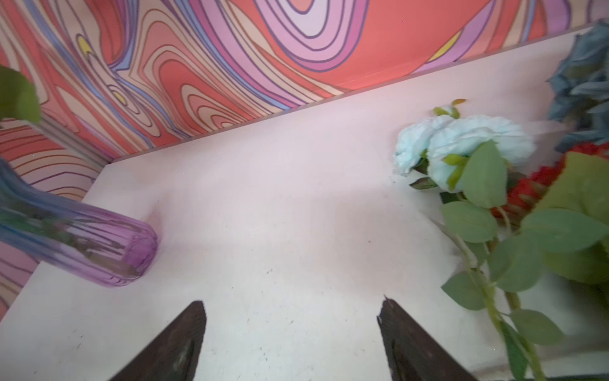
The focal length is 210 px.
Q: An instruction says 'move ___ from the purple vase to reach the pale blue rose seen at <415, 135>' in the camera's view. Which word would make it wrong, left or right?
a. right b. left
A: b. left
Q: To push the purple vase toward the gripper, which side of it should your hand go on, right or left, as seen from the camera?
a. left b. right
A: a. left
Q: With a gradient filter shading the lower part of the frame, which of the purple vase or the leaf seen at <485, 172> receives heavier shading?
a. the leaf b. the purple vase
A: b. the purple vase
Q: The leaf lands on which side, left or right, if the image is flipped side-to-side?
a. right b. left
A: b. left
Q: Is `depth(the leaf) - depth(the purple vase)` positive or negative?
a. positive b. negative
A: b. negative
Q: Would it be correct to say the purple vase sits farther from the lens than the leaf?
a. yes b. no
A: a. yes
